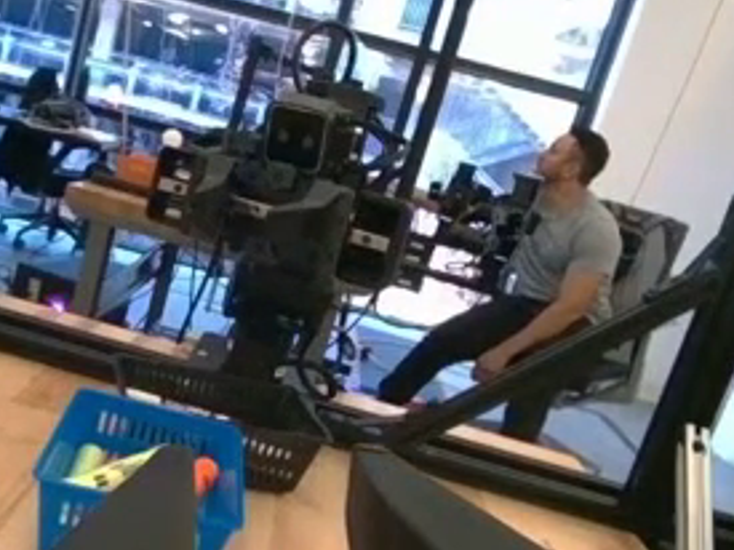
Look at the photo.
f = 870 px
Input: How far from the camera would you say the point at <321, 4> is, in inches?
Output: 156.1 inches
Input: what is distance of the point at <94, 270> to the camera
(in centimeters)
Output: 201.5 centimeters
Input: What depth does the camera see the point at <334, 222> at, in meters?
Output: 0.574 meters
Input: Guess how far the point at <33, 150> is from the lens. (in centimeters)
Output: 365.3 centimeters
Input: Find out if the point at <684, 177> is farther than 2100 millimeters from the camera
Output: Yep
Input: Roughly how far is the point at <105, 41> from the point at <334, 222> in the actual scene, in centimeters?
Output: 369.6 centimeters
